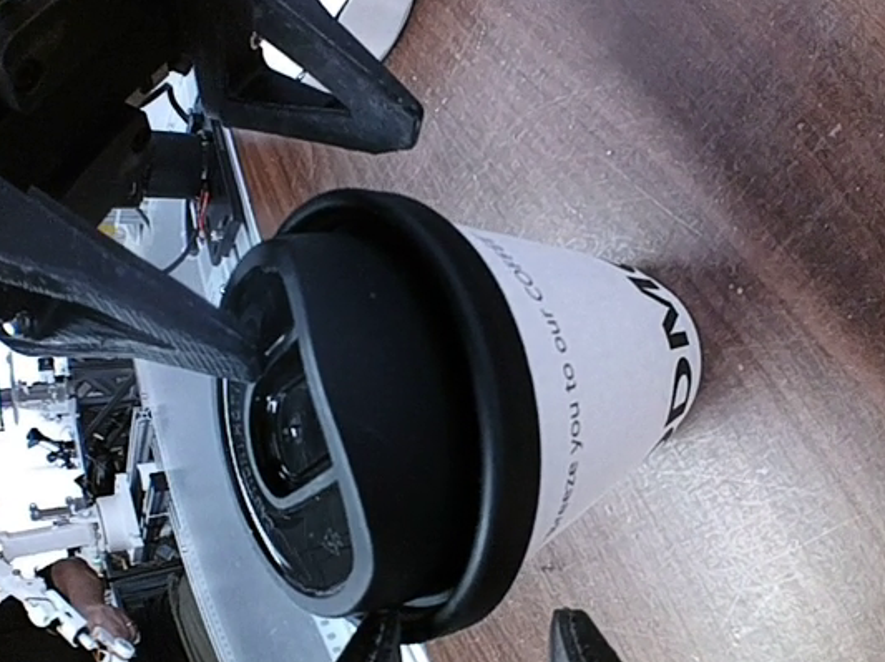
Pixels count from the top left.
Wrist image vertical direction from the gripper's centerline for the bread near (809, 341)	Can't see any bread.
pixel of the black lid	(414, 392)
